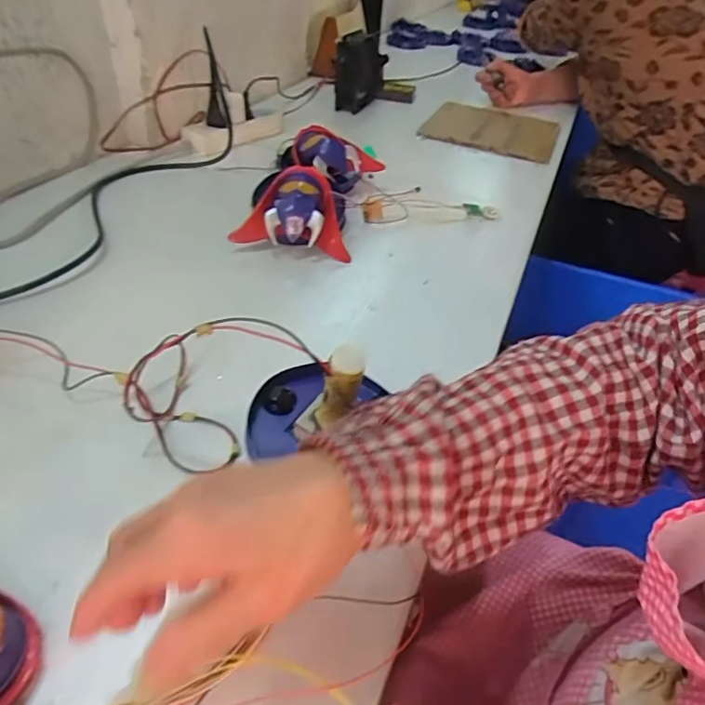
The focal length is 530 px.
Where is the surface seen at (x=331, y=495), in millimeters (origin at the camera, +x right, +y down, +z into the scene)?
(-8, 58, 215)

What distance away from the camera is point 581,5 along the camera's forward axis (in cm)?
91.5

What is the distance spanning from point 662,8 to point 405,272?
0.717 m

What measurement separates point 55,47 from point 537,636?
815 mm

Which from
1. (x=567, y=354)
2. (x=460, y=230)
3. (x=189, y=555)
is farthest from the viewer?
(x=460, y=230)

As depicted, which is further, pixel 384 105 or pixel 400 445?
pixel 384 105

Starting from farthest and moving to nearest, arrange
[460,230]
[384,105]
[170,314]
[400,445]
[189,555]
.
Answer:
[384,105]
[460,230]
[170,314]
[400,445]
[189,555]

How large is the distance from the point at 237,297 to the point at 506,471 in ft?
1.247

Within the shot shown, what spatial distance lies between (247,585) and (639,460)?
0.691 feet

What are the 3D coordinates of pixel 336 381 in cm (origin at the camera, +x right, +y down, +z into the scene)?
(-1.0, 1.8, 31.8)

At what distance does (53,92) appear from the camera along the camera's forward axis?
2.114ft

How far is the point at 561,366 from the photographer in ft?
0.940

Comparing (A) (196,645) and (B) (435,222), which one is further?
(B) (435,222)

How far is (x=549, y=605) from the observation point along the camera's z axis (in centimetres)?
48.1

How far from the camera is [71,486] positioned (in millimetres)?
359

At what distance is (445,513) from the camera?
22.9 centimetres

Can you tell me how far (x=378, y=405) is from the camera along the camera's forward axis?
289 millimetres

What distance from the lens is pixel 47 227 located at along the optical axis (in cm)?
57.8

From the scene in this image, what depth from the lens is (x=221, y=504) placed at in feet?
0.697

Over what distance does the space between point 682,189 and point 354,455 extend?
91.1cm

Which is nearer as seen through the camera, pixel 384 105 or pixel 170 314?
pixel 170 314

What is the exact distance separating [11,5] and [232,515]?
648 mm

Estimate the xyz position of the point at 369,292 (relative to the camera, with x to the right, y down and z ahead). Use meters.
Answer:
(0.018, -0.063, 0.558)
